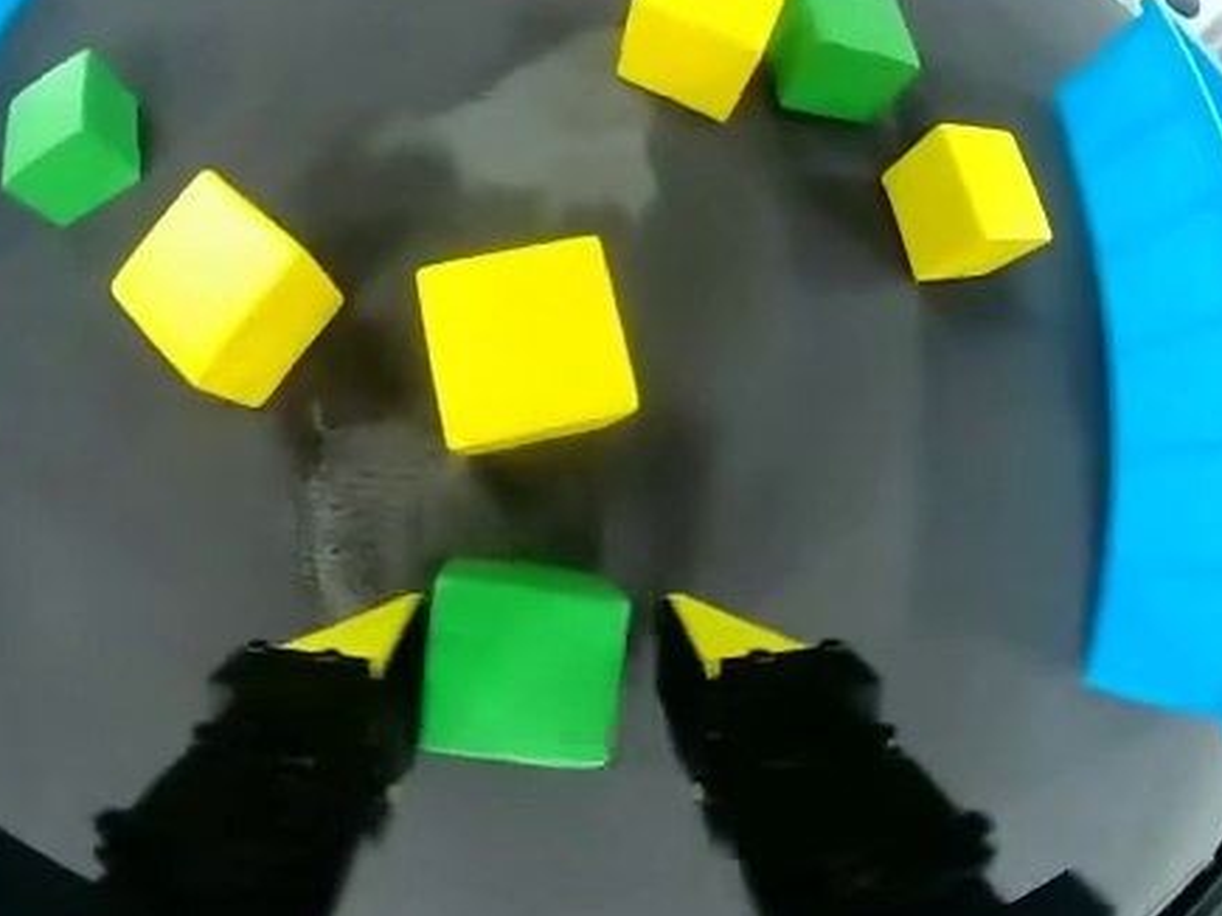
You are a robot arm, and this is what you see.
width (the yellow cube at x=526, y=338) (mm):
29
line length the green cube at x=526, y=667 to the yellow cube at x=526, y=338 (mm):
51
